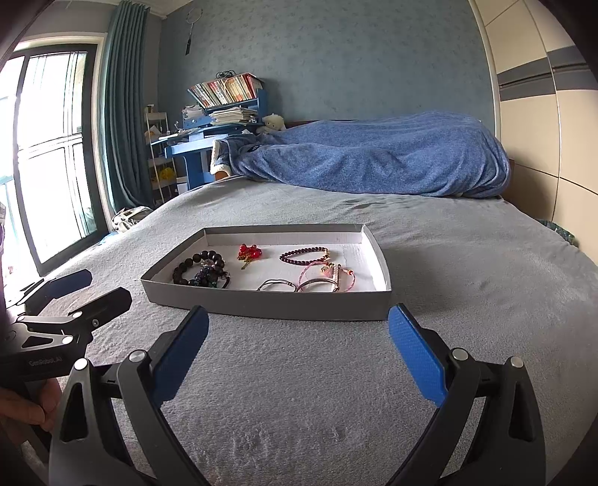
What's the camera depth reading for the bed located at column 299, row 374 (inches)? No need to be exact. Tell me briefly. 7 in.
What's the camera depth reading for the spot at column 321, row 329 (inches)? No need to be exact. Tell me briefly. 8 in.
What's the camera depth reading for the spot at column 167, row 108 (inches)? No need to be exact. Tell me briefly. 71 in.
